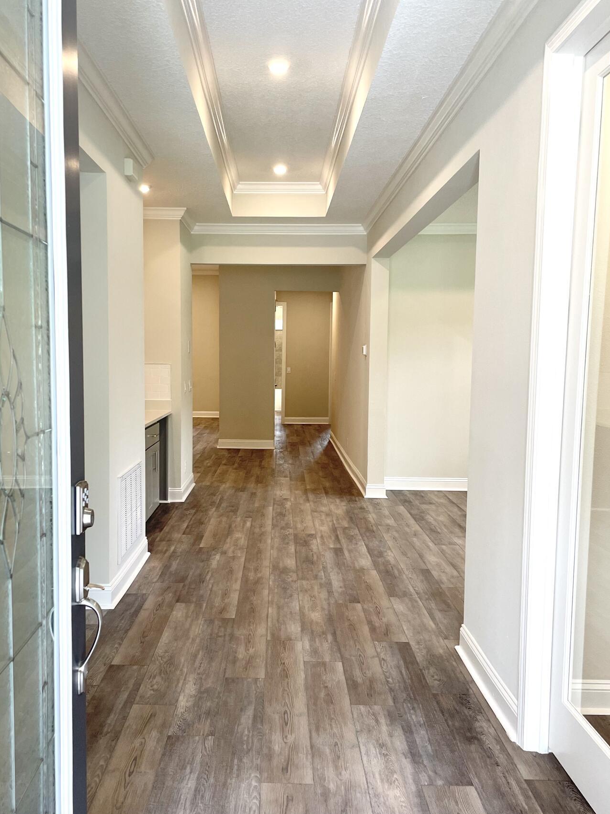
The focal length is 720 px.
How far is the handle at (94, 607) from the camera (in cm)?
163.9
